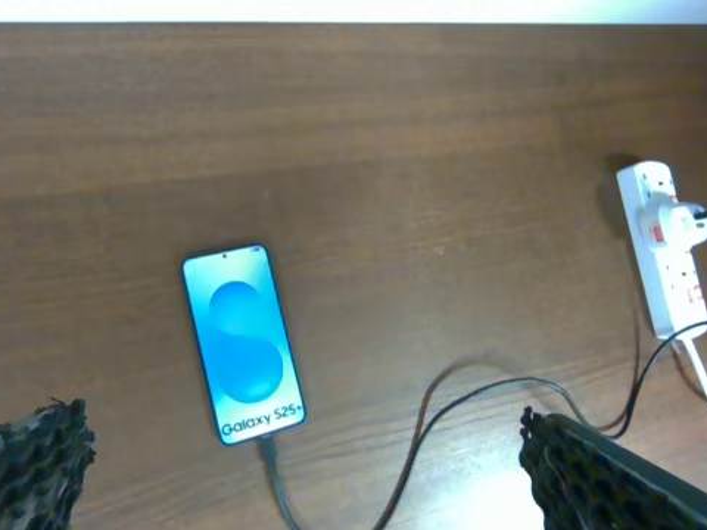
Q1. For the white socket at (662, 242) and the surface at (178, 43), which is farther from the camera? Tell me briefly.
A1. The white socket at (662, 242), I'd say.

Q2. What depth would a depth sensor at the camera report for the surface at (49, 192) in cm? Tell me briefly.
A2. Somewhere near 36.8 centimeters.

Q3. Can you tell how far the surface at (174, 426) is from the camera in cm? Tell me briefly.
A3. Its depth is about 37.6 centimeters.

Q4. What's the distance from my viewpoint to the surface at (203, 80) in cm? Tell me briefly.
A4. I'd say 43.0 centimeters.

Q5. Find the real distance, not the image one, between the surface at (497, 302) and the white socket at (662, 242). Measure in cm. Tell me briefly.
A5. Estimated: 20.4 centimeters.

Q6. From where the camera sits, does the surface at (497, 302) lie nearer than the surface at (133, 343)? (Y/N)
A6. N

Q7. I need the actual distance from the surface at (183, 442) to the surface at (203, 80), not the on-screen one. Measure in cm. Tell me briefly.
A7. Just about 31.9 centimeters.

Q8. depth of the surface at (183, 442)
Measure in cm. Tell me briefly.
A8. About 37.7 centimeters.

